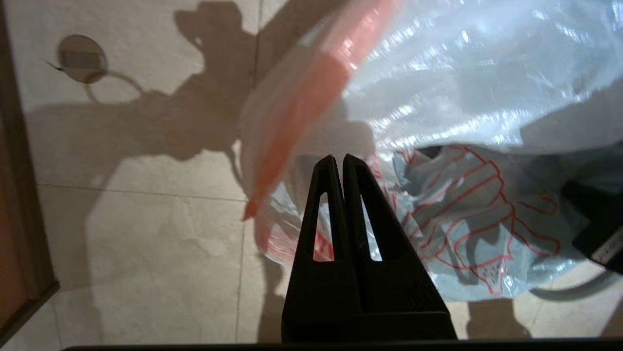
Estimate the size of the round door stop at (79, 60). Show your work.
True span ~ 5.9 cm
Edge pixels: (66, 74), (97, 43)
Span in pixels = sqrt((97 - 66)**2 + (74 - 43)**2) = 44 px
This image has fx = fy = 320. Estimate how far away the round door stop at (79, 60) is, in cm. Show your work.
Depth = focal length * true span / span in pixels = 320 * 5.9 / 44 = 42.9 cm
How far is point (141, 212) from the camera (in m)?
0.50
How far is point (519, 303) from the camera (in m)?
0.65
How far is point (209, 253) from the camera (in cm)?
53.5
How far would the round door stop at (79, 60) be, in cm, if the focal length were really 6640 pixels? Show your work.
Depth = focal length * true span / span in pixels = 6640 * 5.9 / 44 = 890.4 cm
